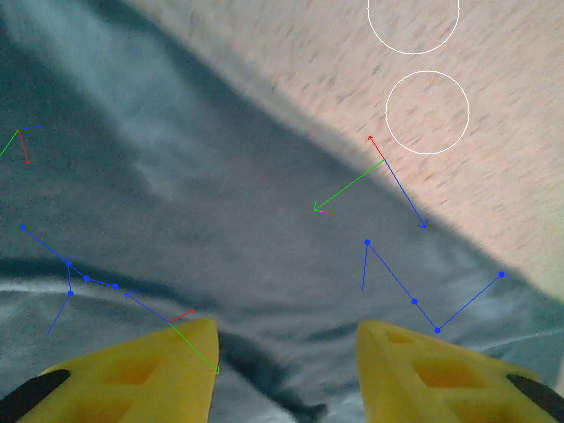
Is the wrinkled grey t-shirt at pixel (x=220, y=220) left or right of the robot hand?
left

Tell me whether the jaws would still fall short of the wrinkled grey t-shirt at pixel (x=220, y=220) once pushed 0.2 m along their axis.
no

